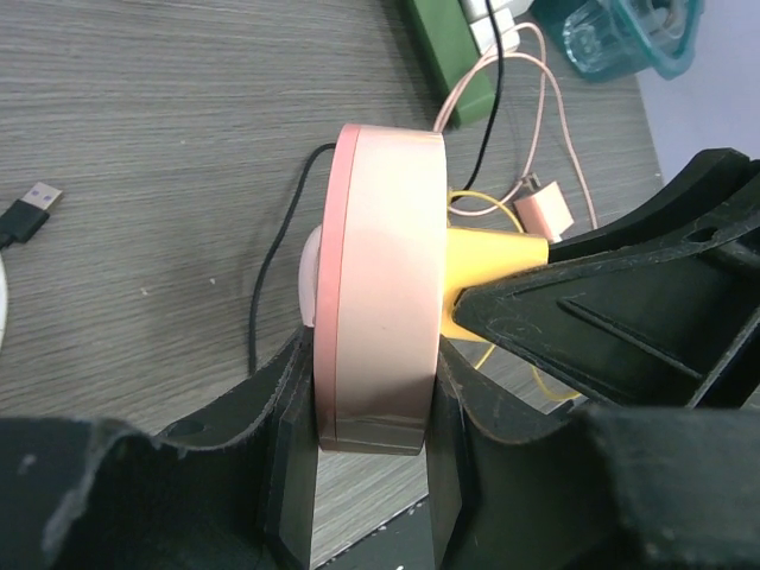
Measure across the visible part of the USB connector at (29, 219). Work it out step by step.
True size ≈ 1.5 cm
Edge pixels: (13, 203), (39, 229)
Size in pixels = √((39 - 13)² + (229 - 203)²) = 37 px
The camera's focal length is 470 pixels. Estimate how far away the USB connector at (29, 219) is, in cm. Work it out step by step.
Depth = focal length · true size / size in pixels = 470 · 1.5 / 37 = 19.1 cm
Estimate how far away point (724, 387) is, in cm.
15.4
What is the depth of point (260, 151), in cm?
28.0
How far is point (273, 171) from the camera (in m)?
0.283
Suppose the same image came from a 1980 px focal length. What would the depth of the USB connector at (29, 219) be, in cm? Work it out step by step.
Depth = focal length · true size / size in pixels = 1980 · 1.5 / 37 = 80.3 cm
